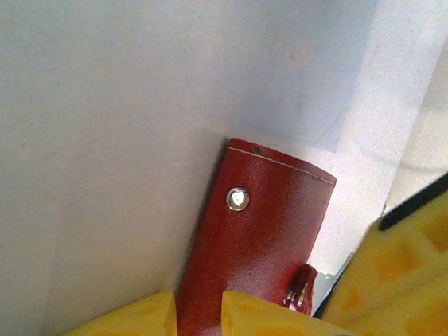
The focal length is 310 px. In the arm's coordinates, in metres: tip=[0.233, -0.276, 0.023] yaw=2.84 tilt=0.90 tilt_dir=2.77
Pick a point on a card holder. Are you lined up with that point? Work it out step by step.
Card holder: at (265, 216)
Spot straight below the gripper: (199, 307)
Error right in the image: about 0.022 m
Error up in the image: about 0.024 m
Image right, in the arm's axes = (cos(yaw), sin(yaw)) = (cos(2.84), sin(2.84)) = (-0.955, 0.297)
Image up, in the arm's axes = (-sin(yaw), cos(yaw)) = (-0.297, -0.955)
Move = error right * image right + error up * image up = 0.022 * (-0.955, 0.297) + 0.024 * (-0.297, -0.955) = (-0.028, -0.016) m
New position = tip + move = (0.233, -0.276) + (-0.028, -0.016) = (0.205, -0.292) m
Distance to move = sqrt((-0.028)^2 + (-0.016)^2) = 0.032 m
Lined up (within 0.02 m)? 0.032 >= 0.02, so no
